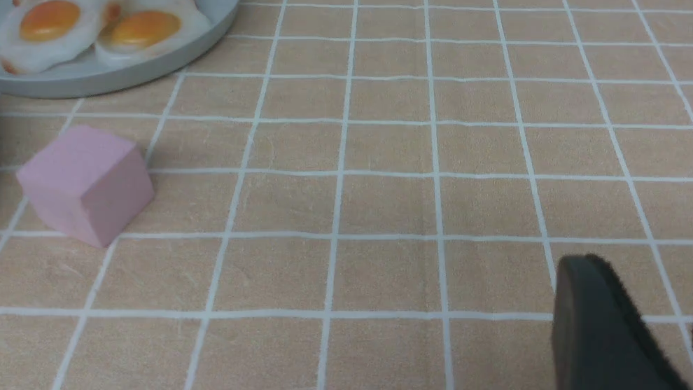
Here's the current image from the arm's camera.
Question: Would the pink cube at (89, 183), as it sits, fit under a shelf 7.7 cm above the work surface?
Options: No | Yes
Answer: Yes

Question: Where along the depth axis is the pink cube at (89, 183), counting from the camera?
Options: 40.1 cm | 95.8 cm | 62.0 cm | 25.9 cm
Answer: 25.9 cm

